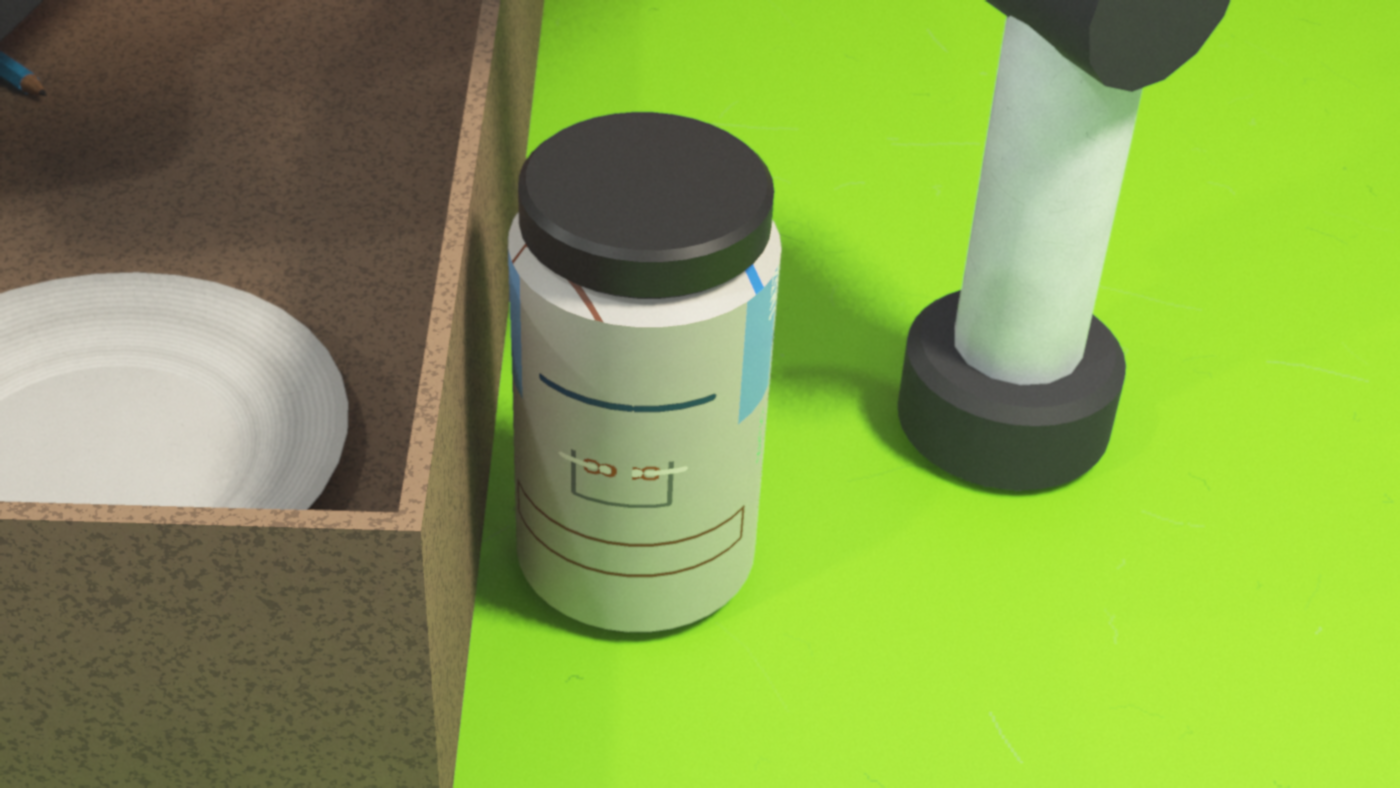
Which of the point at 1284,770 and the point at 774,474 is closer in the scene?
the point at 1284,770

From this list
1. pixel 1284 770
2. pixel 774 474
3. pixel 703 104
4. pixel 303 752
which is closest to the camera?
pixel 303 752

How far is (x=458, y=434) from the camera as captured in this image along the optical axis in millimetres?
501

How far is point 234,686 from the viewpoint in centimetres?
45.4

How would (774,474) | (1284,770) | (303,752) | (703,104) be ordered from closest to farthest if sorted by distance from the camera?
(303,752)
(1284,770)
(774,474)
(703,104)

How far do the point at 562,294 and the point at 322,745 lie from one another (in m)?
0.12

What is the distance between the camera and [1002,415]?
590 millimetres

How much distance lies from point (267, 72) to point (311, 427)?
0.23 m

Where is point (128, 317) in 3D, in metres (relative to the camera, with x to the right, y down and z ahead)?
(-0.187, -0.025, 0.636)

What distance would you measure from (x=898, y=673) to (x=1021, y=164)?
14.9 cm

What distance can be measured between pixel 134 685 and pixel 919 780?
0.681 ft

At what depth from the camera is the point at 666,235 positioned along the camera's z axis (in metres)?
0.47

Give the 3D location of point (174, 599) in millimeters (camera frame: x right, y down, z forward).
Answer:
(-118, 46, 435)

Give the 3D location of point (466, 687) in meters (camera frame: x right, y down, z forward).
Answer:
(-0.065, 0.082, 0.543)

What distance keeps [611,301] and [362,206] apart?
25.2cm

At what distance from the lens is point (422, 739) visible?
467mm

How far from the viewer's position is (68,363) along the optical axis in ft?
2.06

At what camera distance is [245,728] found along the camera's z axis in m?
0.47

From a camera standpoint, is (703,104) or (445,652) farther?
(703,104)

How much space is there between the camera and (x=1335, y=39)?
833 millimetres

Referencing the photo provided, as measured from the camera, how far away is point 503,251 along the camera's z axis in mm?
638

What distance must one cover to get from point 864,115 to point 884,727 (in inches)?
12.21

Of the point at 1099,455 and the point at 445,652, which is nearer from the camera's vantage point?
the point at 445,652
